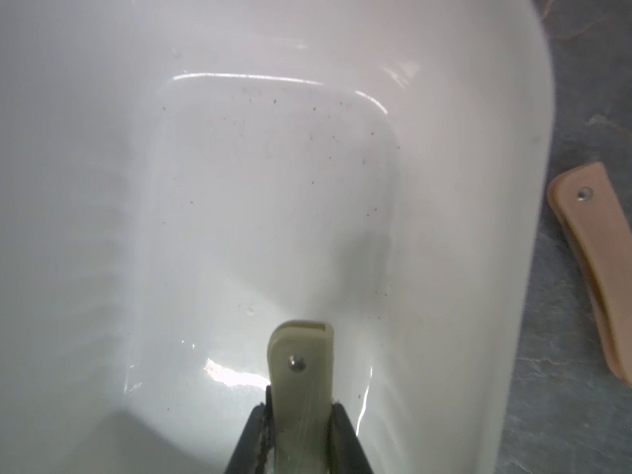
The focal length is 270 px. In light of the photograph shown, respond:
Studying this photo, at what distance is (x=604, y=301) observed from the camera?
131mm

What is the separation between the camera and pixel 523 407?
0.466 ft

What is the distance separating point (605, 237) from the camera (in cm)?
13.1

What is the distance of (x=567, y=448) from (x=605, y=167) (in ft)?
0.430

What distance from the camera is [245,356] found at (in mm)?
138

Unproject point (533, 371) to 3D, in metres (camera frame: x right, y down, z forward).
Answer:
(0.108, 0.063, 0.141)

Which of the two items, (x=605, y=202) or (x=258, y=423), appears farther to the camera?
(x=605, y=202)

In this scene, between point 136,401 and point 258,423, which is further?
point 136,401

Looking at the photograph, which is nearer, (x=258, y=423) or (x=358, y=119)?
(x=258, y=423)

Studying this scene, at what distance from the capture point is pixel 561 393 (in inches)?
5.59

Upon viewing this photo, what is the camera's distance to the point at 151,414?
0.139 metres

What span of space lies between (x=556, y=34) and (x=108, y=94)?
220 millimetres

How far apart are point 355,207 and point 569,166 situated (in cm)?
10.4

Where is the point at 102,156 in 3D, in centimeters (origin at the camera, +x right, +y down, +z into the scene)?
(-11.2, -3.9, 13.1)

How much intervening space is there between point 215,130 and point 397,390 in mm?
155

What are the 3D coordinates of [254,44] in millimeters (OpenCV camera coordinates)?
(-31, -88, 129)

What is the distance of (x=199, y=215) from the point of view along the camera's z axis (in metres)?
0.134

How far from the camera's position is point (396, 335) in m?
0.139

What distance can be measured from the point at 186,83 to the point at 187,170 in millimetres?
40

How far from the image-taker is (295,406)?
0.303 ft

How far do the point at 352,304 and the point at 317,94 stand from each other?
0.100 meters
